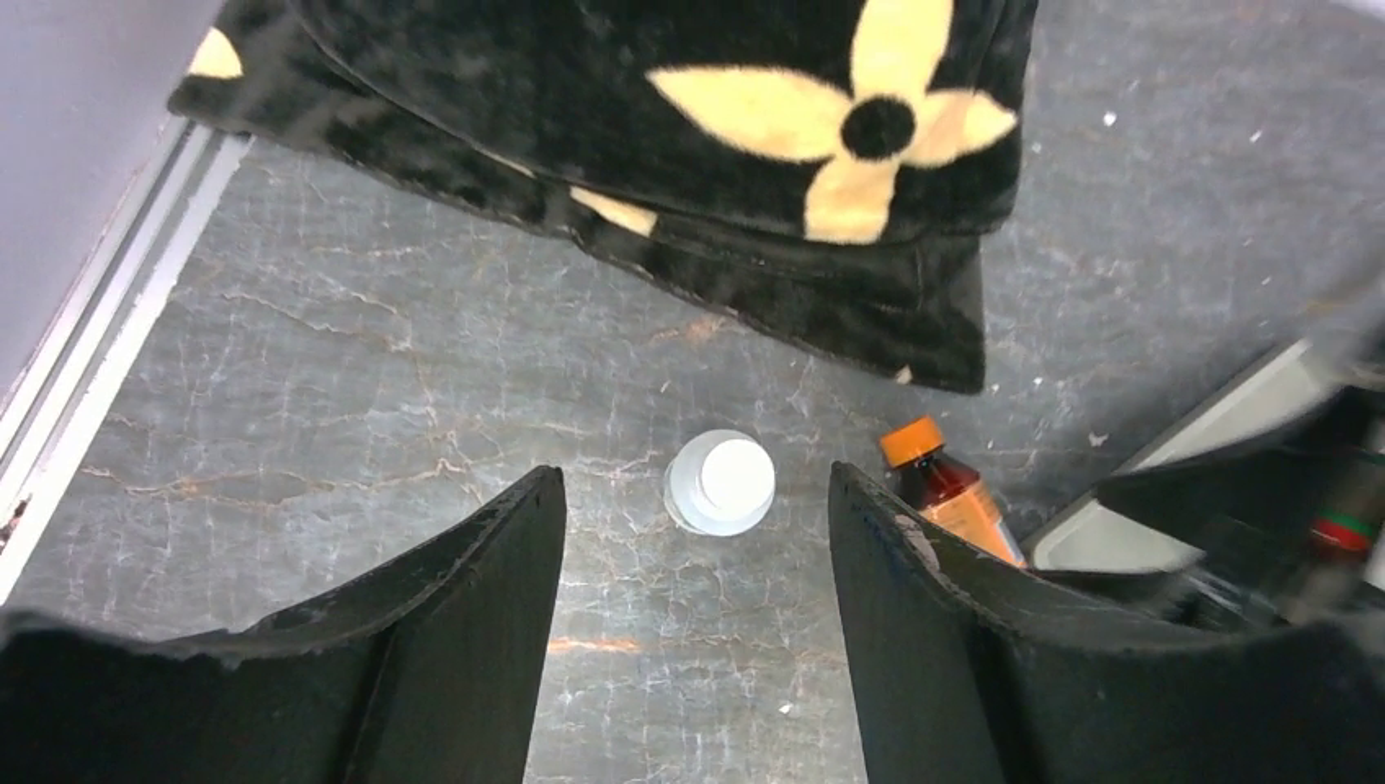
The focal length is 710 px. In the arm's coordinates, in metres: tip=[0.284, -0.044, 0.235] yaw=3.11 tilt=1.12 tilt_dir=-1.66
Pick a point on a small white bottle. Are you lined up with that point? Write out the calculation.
Small white bottle: at (721, 482)
Spot straight below the gripper: (652, 529)
Offset right in the image: about 0.023 m
Offset up in the image: about 0.013 m
Image right, in the arm's axes = (cos(yaw), sin(yaw)) = (cos(3.11), sin(3.11)) = (-1.000, 0.032)
Image up, in the arm's axes = (-sin(yaw), cos(yaw)) = (-0.032, -1.000)
Move = offset right * image right + offset up * image up = 0.023 * (-1.000, 0.032) + 0.013 * (-0.032, -1.000) = (-0.023, -0.012) m
Target = tip + move = (0.284, -0.044) + (-0.023, -0.012) = (0.261, -0.056) m
Distance to move = sqrt((-0.023)^2 + (-0.012)^2) = 0.026 m
Lined up (within 0.02 m)? 0.026 >= 0.02, so no
